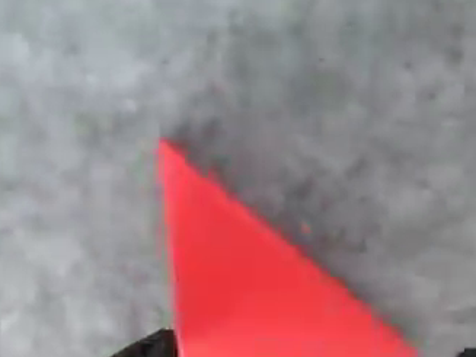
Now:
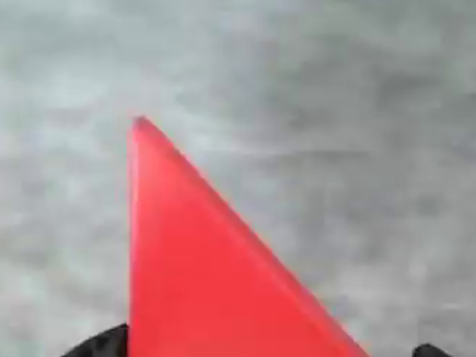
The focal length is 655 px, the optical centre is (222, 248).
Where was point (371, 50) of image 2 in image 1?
[56, 87]
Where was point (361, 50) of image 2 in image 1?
[43, 89]
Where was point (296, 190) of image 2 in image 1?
[12, 269]
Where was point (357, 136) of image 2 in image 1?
[69, 193]
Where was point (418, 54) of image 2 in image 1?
[115, 84]
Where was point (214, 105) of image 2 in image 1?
out of view
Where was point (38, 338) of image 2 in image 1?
out of view
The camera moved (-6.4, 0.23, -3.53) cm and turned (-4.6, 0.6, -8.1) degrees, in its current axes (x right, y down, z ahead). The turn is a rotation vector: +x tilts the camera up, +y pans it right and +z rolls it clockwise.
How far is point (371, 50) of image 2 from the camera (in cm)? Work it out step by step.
Same point in image 1: (56, 87)
Lens distortion: small
Without the rotation = (56, 87) rotated by (4.6, -0.6, 8.1) degrees = (73, 7)
Disparity in x = 73 - 371 = -298 px
Pixels from centre = 73 - 222 = -149 px
Depth = (focal length * move right - pixels from centre * move ahead) / disparity = (655 * (-6.4) - (-149) * (-3.53)) / (-298) = (-4192 - 525.97) / (-298) = -4717.97 / (-298) = 15.8 cm
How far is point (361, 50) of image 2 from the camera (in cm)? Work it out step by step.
Same point in image 1: (43, 89)
Lens distortion: small
Without the rotation = (43, 89) rotated by (4.6, -0.6, 8.1) degrees = (60, 7)
Disparity in x = 60 - 361 = -301 px
Pixels from centre = 60 - 222 = -162 px
Depth = (focal length * move right - pixels from centre * move ahead) / disparity = (655 * (-6.4) - (-162) * (-3.53)) / (-301) = (-4192 - 571.86) / (-301) = -4763.86 / (-301) = 15.8 cm
